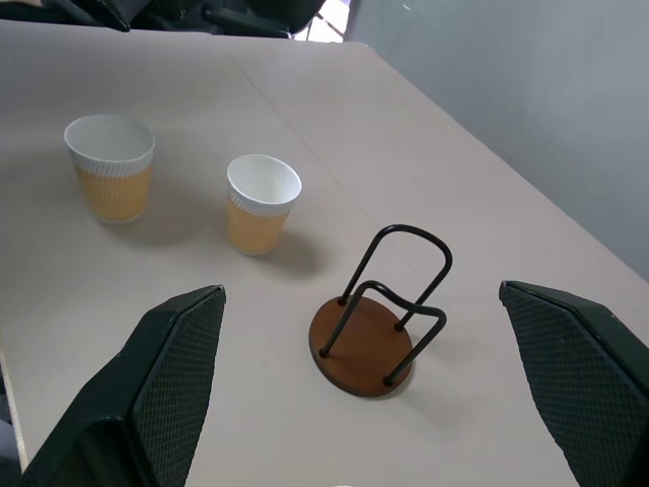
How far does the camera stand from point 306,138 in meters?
0.575

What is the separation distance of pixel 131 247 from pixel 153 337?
1.088ft

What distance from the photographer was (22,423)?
10.35 inches

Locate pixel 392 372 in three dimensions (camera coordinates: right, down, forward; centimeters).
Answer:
(6.4, 11.2, 34.9)

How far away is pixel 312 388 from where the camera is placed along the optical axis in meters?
0.337

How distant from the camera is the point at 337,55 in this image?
0.822m

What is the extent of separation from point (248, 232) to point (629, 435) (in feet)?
1.152

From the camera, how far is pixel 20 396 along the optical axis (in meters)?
0.272

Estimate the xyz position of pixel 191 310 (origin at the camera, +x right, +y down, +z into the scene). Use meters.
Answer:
(-0.026, 0.013, 0.080)

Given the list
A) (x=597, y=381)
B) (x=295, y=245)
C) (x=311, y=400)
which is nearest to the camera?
(x=597, y=381)

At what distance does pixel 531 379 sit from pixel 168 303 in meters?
0.082

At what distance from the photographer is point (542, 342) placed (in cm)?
8.5

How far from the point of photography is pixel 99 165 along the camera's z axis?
0.338 meters

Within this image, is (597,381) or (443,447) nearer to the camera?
(597,381)

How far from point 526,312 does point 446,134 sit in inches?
27.45

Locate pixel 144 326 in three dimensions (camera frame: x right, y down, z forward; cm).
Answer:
(-3.3, 1.5, 7.4)

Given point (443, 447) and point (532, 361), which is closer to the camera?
point (532, 361)

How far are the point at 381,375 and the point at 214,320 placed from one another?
292mm

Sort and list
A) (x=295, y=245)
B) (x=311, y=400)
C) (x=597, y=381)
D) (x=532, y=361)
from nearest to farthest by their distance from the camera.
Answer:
1. (x=597, y=381)
2. (x=532, y=361)
3. (x=311, y=400)
4. (x=295, y=245)

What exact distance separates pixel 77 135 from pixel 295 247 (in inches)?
9.07

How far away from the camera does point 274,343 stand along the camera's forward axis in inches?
13.82

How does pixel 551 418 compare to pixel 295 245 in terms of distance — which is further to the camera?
pixel 295 245

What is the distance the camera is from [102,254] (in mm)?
356
